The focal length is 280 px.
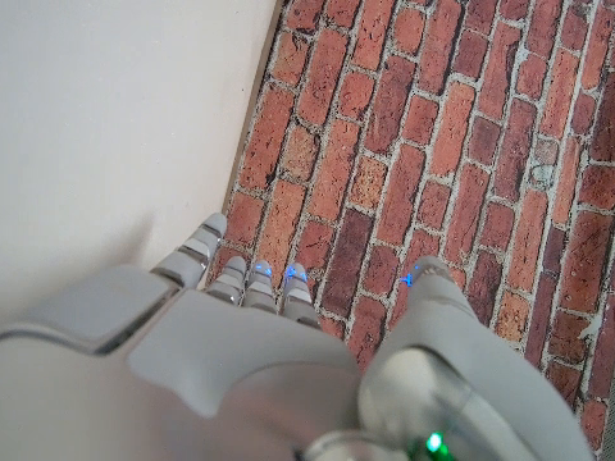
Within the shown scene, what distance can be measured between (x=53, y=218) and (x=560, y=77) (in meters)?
0.865

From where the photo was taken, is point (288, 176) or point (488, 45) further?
point (488, 45)

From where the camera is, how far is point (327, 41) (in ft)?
1.853

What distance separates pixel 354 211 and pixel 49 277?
47.6cm

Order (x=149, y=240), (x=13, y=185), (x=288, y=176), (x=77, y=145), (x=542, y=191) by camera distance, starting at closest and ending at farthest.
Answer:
(x=13, y=185) → (x=77, y=145) → (x=149, y=240) → (x=288, y=176) → (x=542, y=191)

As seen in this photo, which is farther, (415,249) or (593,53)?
(593,53)

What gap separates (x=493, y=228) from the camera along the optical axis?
584mm

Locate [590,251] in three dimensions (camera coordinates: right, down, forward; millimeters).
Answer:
(567, 41, 610)

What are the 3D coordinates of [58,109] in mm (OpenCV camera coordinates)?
(-93, -42, 102)

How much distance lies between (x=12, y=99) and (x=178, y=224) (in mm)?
171

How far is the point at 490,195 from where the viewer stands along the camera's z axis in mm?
589

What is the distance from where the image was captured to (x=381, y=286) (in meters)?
0.542

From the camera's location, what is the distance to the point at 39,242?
106 millimetres

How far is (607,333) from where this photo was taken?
583 millimetres

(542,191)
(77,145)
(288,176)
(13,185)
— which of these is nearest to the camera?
(13,185)

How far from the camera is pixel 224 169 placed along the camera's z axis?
0.365 m

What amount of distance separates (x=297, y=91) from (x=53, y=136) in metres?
0.500

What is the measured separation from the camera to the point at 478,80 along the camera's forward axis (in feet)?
1.982

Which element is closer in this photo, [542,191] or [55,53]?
[55,53]

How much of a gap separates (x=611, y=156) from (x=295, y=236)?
670 millimetres

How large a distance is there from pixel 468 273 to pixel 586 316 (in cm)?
25.4

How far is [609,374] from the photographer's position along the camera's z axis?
57.5 cm

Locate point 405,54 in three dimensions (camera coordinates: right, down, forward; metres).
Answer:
(0.190, -0.319, 0.585)
